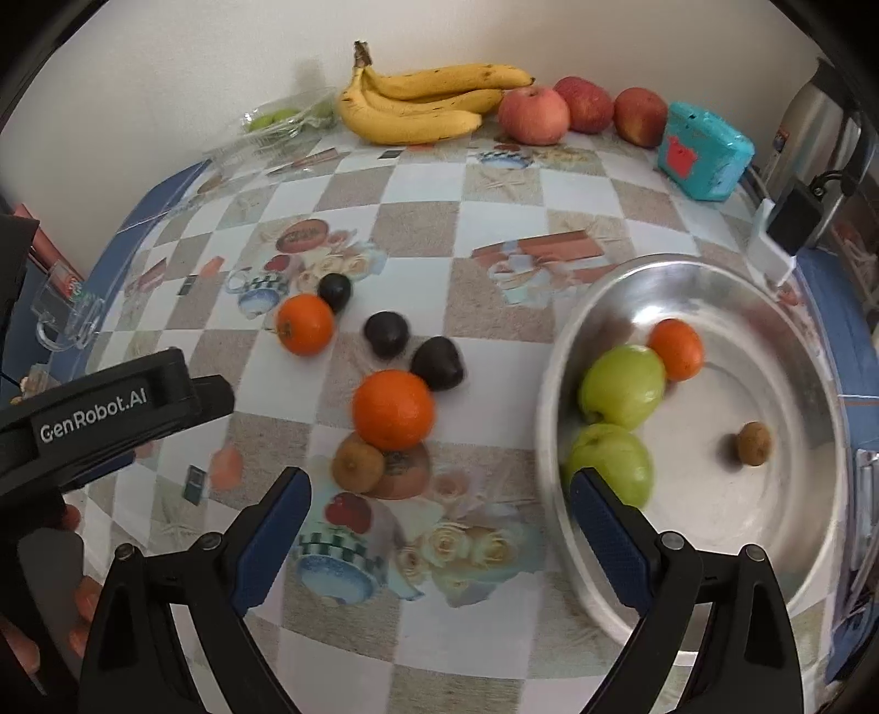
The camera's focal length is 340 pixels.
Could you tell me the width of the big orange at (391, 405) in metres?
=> 0.038
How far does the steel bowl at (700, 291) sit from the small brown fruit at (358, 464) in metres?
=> 0.233
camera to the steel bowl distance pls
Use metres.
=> 0.167
